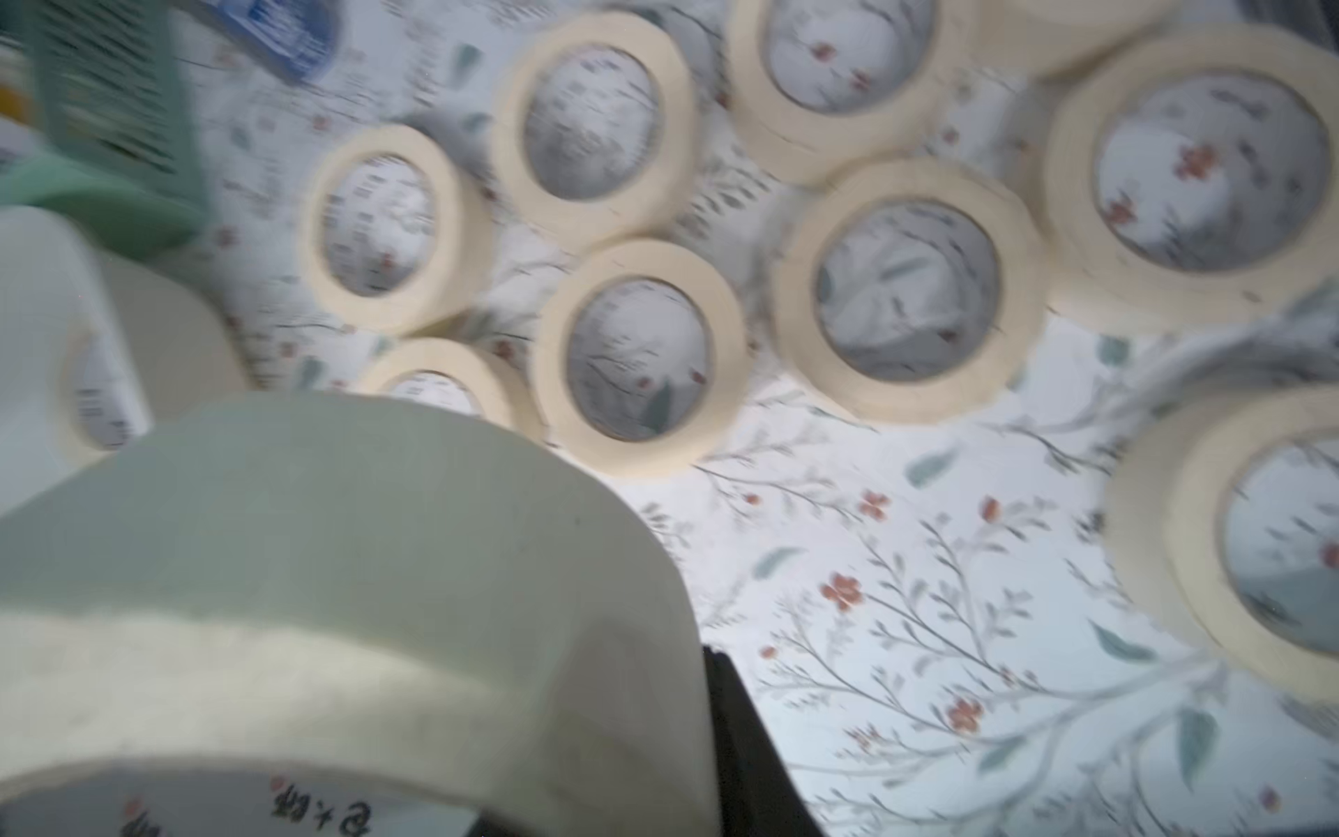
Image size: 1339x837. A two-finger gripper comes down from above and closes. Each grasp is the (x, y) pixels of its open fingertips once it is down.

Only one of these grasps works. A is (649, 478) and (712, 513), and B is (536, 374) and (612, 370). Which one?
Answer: B

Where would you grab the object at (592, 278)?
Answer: [[591, 474], [626, 407]]

